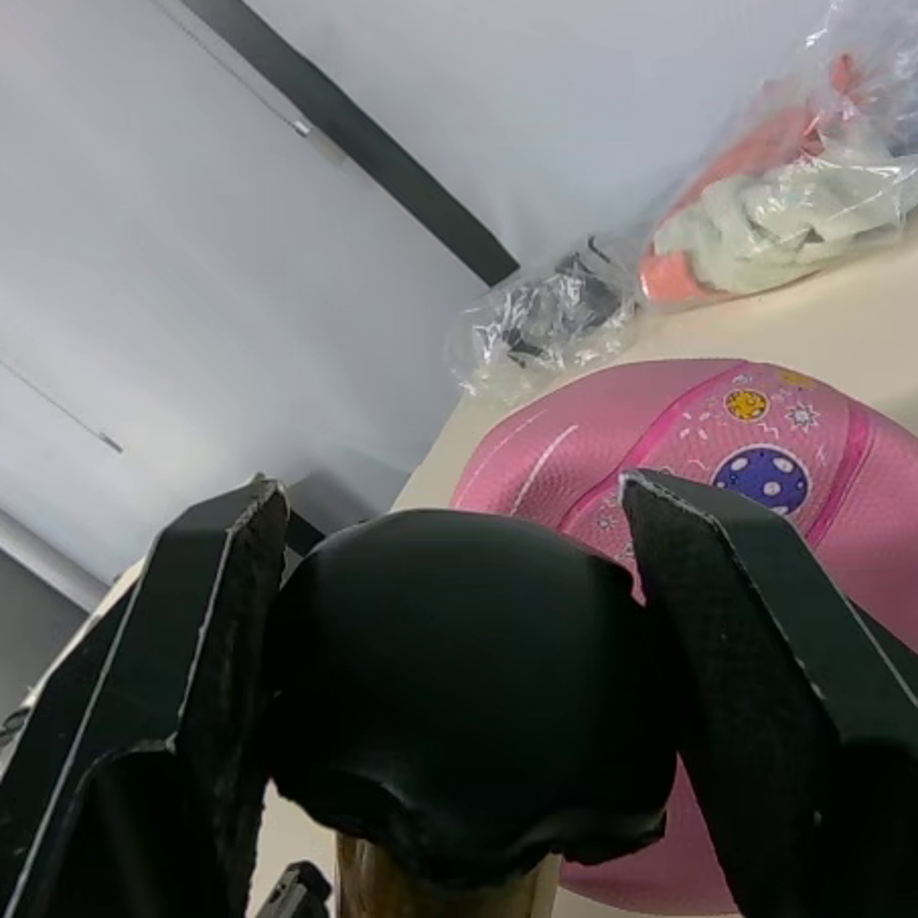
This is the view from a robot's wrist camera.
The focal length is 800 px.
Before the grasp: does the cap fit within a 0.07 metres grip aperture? Yes
